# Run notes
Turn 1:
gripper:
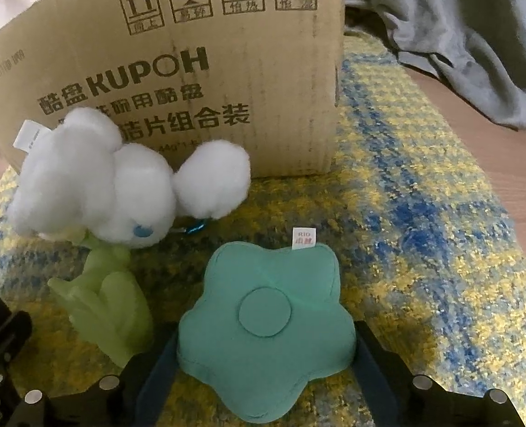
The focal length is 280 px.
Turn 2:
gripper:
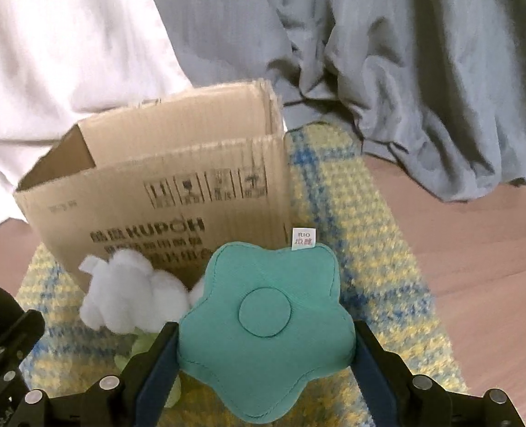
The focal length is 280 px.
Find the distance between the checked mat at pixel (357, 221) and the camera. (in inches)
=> 12.7 inches
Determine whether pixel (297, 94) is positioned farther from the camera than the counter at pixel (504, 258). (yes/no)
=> yes
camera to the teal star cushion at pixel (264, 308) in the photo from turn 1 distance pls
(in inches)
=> 4.2 inches
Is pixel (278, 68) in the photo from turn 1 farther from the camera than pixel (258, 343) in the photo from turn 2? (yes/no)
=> yes
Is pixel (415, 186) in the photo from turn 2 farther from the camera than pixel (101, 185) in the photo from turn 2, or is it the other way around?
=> pixel (415, 186) in the photo from turn 2
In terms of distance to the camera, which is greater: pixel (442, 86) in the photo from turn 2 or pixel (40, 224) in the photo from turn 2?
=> pixel (442, 86) in the photo from turn 2
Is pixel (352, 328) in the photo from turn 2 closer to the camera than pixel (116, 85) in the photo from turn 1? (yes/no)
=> yes
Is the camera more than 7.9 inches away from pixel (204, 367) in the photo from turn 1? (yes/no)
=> no
